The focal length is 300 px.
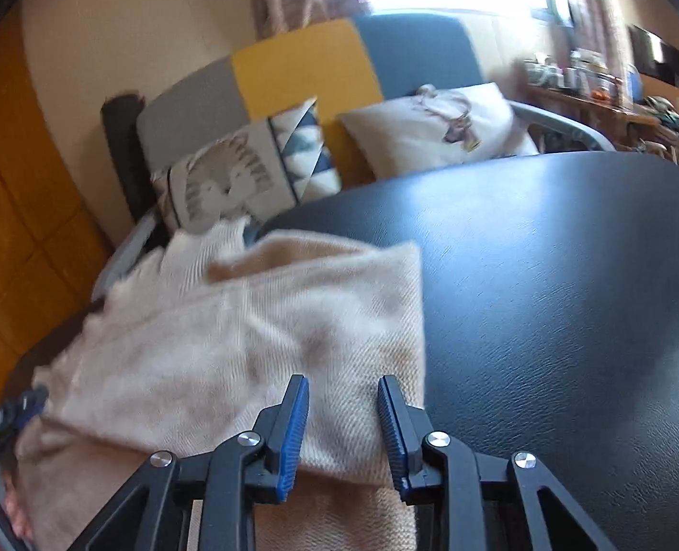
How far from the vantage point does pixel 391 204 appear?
328 millimetres

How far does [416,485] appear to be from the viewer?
2.39 inches

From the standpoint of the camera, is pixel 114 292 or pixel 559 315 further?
pixel 114 292

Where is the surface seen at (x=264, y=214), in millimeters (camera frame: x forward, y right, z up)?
(728, -190, 159)

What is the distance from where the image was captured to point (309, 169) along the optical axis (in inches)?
28.18

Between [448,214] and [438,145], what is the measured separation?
0.484 metres

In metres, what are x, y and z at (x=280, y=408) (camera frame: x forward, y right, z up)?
(0.093, -0.021, -0.045)

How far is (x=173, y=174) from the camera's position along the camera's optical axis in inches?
27.84

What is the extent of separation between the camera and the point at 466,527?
0.041 metres

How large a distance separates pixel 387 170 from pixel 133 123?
0.879 metres

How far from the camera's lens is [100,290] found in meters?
0.494

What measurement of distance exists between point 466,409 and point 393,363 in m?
0.052

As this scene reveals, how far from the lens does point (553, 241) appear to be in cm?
21.4

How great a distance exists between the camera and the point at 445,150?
662mm

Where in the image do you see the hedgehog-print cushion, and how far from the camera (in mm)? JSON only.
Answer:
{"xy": [224, 181], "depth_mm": 705}

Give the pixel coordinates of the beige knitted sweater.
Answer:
(234, 344)

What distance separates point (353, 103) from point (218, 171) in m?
0.421

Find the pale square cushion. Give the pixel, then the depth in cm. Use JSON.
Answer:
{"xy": [445, 124], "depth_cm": 66.0}

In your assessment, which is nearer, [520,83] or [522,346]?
[522,346]

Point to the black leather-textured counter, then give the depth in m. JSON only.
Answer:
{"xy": [564, 305], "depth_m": 0.162}

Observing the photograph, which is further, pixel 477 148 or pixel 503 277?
pixel 477 148

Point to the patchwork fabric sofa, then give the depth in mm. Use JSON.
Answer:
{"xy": [301, 66], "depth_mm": 697}
